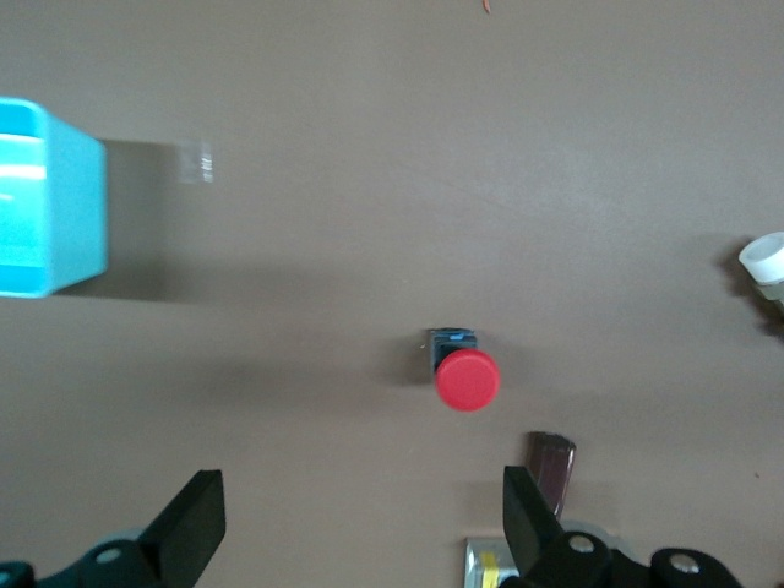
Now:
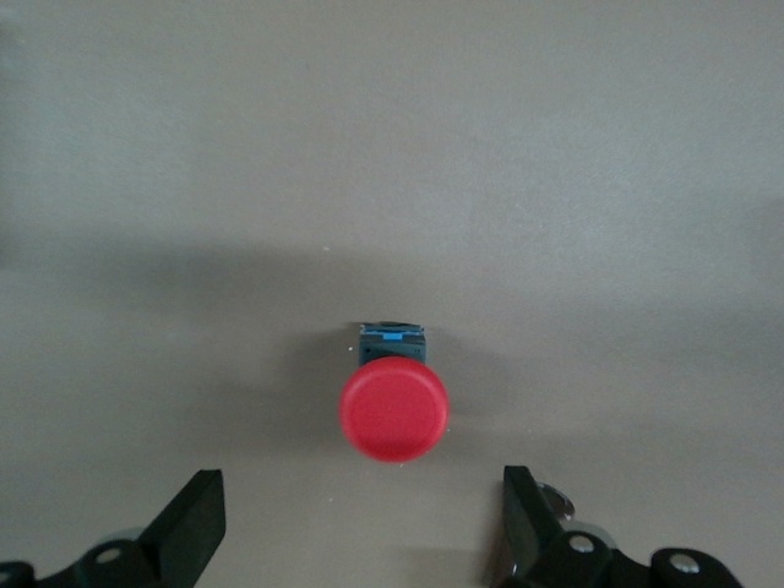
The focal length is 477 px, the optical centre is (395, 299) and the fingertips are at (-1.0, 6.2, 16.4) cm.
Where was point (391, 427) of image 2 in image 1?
[467, 391]
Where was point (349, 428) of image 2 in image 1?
[443, 393]
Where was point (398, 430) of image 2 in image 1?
[472, 394]
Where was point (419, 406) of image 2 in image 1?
[483, 378]
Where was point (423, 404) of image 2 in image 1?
[485, 377]
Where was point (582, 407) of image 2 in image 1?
[582, 378]
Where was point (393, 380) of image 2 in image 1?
[467, 363]
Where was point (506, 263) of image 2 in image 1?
[524, 286]
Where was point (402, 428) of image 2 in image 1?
[474, 393]
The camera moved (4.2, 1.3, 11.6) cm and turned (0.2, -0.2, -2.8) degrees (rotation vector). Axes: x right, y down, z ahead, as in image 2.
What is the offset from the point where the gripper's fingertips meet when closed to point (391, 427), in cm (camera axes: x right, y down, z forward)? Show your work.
In image 1: (467, 391)
Lens distortion: small
Without the rotation = (467, 391) rotated by (-0.2, 0.2, 2.8) degrees = (464, 396)
Disparity in x = 464 − 391 = 73 px
Pixels from centre = 464 − 395 = 69 px
Depth = (focal length × move right − pixels from centre × move ahead) ÷ disparity = (477 × 4.2 − 69 × 11.6) ÷ 73 = (2003.4 − 800.4) ÷ 73 = 1203 ÷ 73 = 16.5 cm
Right of the camera = (x − centre x) × depth ÷ focal length = (391 − 395) × 16.5 ÷ 477 = -0.1 cm
Down from the camera = (y − centre y) × depth ÷ focal length = (427 − 299) × 16.5 ÷ 477 = 4.4 cm
Offset = (right, down, depth) − fingertips = (-0.1, 4.4, 16.5) − (-1.0, 6.2, 16.4) = (0.9, -1.8, 0.1) cm
Is that point where the fingertips would close? maybe
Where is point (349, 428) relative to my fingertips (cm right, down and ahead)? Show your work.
In image 1: (443, 393)
Lens distortion: small
Without the rotation = (443, 393) rotated by (-0.2, 0.2, 2.8) degrees = (440, 397)
Disparity in x = 440 − 349 = 91 px
Pixels from centre = 440 − 395 = 45 px
Depth = (focal length × move right − pixels from centre × move ahead) ÷ disparity = (477 × 4.2 − 45 × 11.6) ÷ 91 = (2003.4 − 522) ÷ 91 = 1481.4 ÷ 91 = 16.3 cm
Right of the camera = (x − centre x) × depth ÷ focal length = (349 − 395) × 16.3 ÷ 477 = -1.6 cm
Down from the camera = (y − centre y) × depth ÷ focal length = (428 − 299) × 16.3 ÷ 477 = 4.4 cm
Offset = (right, down, depth) − fingertips = (-1.6, 4.4, 16.3) − (-1.0, 6.2, 16.4) = (-0.6, -1.8, -0.1) cm
Is that point where the fingertips would close? no
